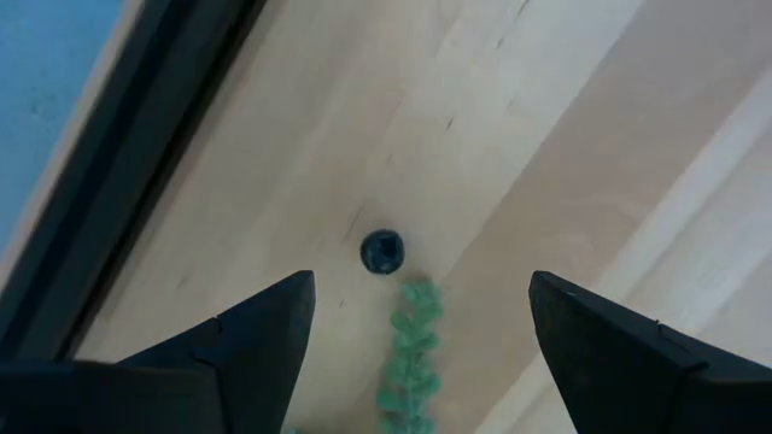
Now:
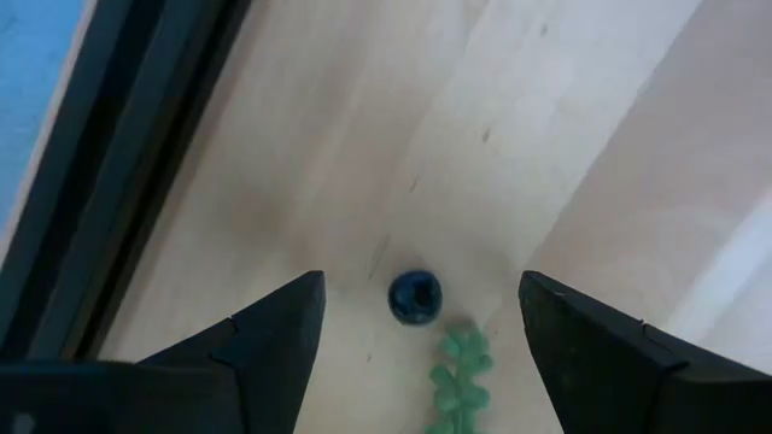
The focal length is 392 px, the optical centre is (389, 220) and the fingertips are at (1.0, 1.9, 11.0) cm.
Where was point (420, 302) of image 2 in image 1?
[386, 253]
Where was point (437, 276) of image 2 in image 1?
[401, 235]
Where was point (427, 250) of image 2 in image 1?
[395, 212]
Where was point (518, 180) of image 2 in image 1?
[474, 160]
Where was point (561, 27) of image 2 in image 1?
[515, 41]
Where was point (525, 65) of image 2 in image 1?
[484, 70]
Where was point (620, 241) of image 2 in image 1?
[557, 216]
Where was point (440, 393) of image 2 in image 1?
[399, 336]
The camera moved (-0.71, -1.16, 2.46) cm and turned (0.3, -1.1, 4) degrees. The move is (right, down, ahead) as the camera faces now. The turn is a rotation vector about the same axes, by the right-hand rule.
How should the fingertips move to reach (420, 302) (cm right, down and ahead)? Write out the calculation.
Same point in image 1: (386, 253)
Lens distortion: small
Corrected for the turn = (386, 253) rotated by (-0.3, 1.1, -4) degrees = (396, 255)
Shift in y = 255 - 302 = -47 px
Pixels from centre = 255 - 220 = 35 px
Depth = (focal length * move down - pixels from centre * move ahead) / shift = (392 * (-1.16) - 35 * 2.46) / (-47) = (-454.72 - 86.1) / (-47) = -540.82 / (-47) = 11.5 cm
Right of the camera = (x - centre x) * depth / focal length = (420 - 389) * 11.5 / 392 = 0.9 cm
Down from the camera = (y - centre y) * depth / focal length = (302 - 220) * 11.5 / 392 = 2.4 cm
Offset = (right, down, depth) - fingertips = (0.9, 2.4, 11.5) - (1.0, 1.9, 11.0) = (-0.1, 0.5, 0.5) cm
Between the fingers? yes
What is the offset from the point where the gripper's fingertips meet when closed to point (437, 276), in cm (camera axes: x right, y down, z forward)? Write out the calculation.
Same point in image 1: (401, 235)
Lens distortion: small
Corrected for the turn = (401, 235) rotated by (-0.3, 1.1, -4) degrees = (410, 236)
Shift in y = 236 - 276 = -40 px
Pixels from centre = 236 - 220 = 16 px
Depth = (focal length * move down - pixels from centre * move ahead) / shift = (392 * (-1.16) - 16 * 2.46) / (-40) = (-454.72 - 39.36) / (-40) = -494.08 / (-40) = 12.4 cm
Right of the camera = (x - centre x) * depth / focal length = (437 - 389) * 12.4 / 392 = 1.5 cm
Down from the camera = (y - centre y) * depth / focal length = (276 - 220) * 12.4 / 392 = 1.8 cm
Offset = (right, down, depth) - fingertips = (1.5, 1.8, 12.4) - (1.0, 1.9, 11.0) = (0.5, -0.1, 1.4) cm
Between the fingers? maybe
